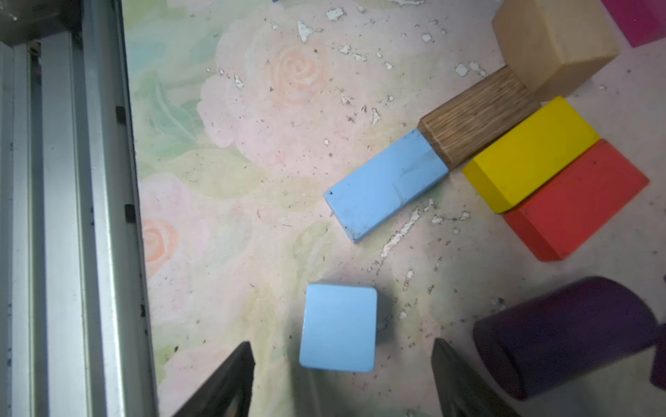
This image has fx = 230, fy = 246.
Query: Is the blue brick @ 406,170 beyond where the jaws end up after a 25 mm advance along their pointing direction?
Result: Yes.
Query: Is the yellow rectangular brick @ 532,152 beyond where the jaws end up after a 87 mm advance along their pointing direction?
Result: No.
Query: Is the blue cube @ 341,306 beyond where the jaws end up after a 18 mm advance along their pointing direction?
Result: No.
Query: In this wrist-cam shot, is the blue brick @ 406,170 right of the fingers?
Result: Yes.
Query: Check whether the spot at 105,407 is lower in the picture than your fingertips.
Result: Yes.
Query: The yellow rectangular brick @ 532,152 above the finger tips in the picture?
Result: Yes.
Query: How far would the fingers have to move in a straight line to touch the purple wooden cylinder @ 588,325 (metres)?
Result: Around 0.101 m to the purple wooden cylinder @ 588,325.
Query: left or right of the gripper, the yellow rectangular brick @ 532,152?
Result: Right, as far as I can tell.
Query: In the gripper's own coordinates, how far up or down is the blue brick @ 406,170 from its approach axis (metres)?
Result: The up/down offset of the blue brick @ 406,170 from the tool axis, in the gripper's frame, is 0.054 m up.
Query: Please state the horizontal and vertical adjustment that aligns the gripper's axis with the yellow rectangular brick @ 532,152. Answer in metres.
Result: To center the yellow rectangular brick @ 532,152 on the tool axis, the gripper moves 0.099 m right and 0.062 m up.
